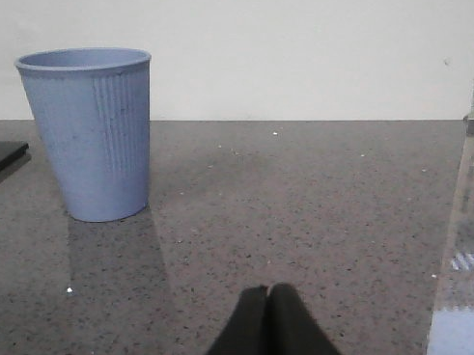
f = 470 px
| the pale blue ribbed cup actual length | 12 centimeters |
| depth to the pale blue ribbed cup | 30 centimeters |
